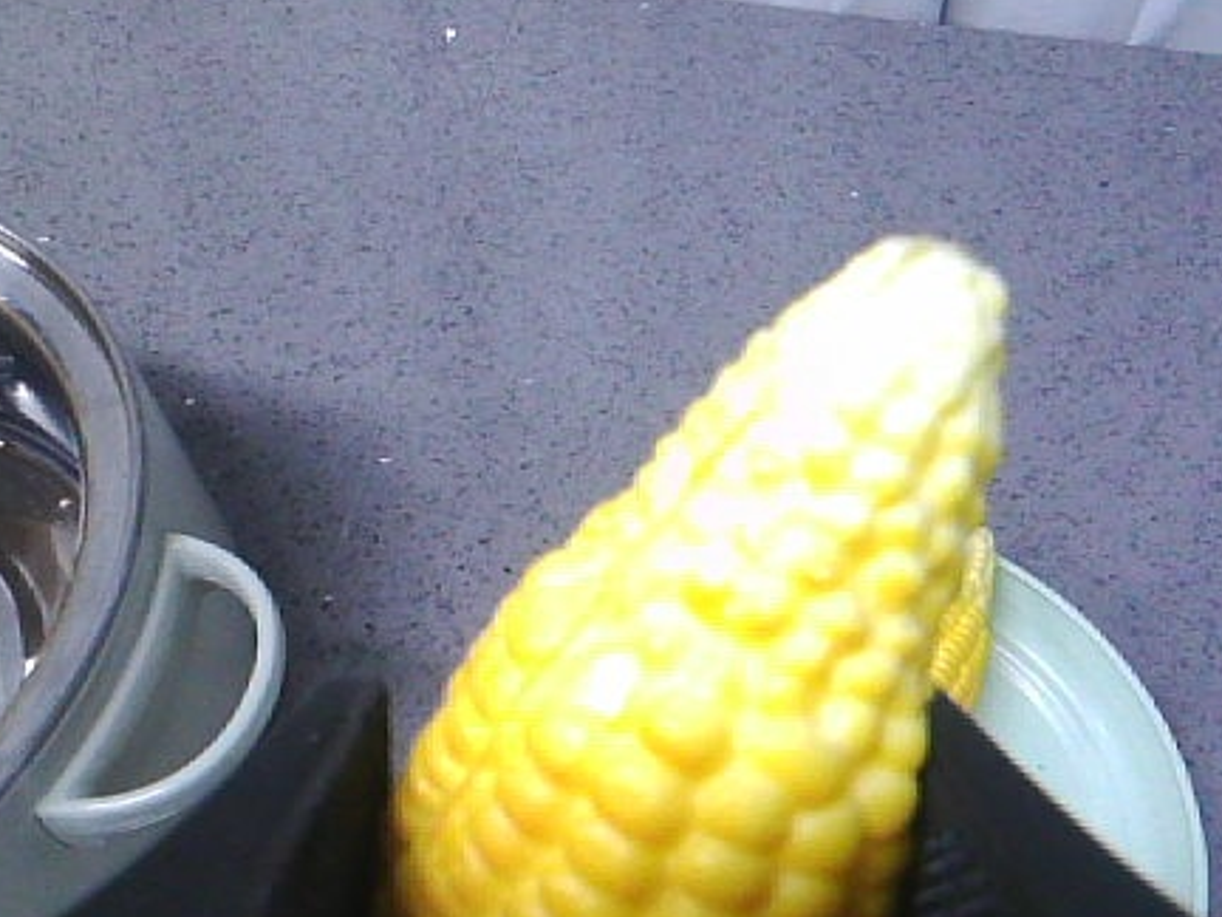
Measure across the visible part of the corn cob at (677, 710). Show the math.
Actual size ≈ 3.5 cm
Edge pixels: (466, 656), (918, 772)
Apparent size = sqrt((918 - 466)^2 + (772 - 656)^2) = 467 px
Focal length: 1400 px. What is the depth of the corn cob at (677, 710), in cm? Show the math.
Distance = focal length * actual size / apparent size = 1400 * 3.5 / 467 = 10.5 cm
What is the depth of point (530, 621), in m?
0.106
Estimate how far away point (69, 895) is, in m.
0.338
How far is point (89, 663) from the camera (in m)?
0.320
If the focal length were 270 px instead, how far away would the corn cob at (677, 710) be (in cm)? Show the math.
Distance = focal length * actual size / apparent size = 270 * 3.5 / 467 = 2.0 cm
